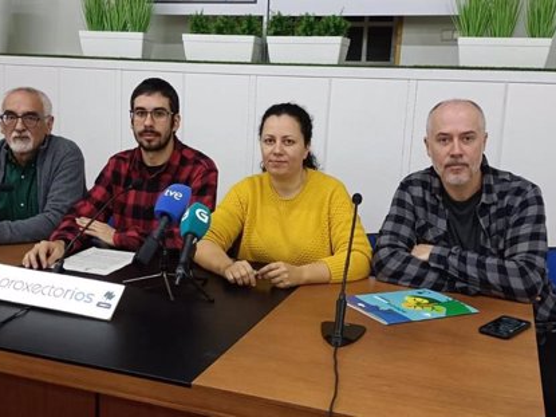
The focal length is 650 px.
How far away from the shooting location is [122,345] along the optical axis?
4.39 feet

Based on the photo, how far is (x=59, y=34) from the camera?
389 centimetres

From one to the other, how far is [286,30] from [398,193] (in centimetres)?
142

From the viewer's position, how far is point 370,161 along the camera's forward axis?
120 inches

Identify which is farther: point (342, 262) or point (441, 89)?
point (441, 89)

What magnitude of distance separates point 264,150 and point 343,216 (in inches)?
13.0

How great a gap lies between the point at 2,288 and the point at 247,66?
1865 mm

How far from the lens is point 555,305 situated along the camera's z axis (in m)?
1.96

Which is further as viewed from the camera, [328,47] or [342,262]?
[328,47]

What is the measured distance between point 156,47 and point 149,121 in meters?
1.54

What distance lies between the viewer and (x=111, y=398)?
128 centimetres

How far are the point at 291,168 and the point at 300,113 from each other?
0.19 m

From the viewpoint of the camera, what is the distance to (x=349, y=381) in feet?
3.96

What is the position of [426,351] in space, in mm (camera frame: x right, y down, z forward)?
(308, 298, 1367)

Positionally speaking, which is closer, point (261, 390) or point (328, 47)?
point (261, 390)

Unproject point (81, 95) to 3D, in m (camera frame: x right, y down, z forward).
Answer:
(-1.05, -0.60, 3.41)

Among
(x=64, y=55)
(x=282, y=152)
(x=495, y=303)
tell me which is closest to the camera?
(x=495, y=303)

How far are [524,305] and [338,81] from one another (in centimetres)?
159

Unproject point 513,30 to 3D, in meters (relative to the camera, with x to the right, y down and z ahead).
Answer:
(1.04, -0.79, 2.92)

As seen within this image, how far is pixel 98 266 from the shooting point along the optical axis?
1.90 metres

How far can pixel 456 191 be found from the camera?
80.5 inches

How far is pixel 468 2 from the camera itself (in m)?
2.93

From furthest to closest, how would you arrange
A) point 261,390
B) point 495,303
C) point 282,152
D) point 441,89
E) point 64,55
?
1. point 64,55
2. point 441,89
3. point 282,152
4. point 495,303
5. point 261,390
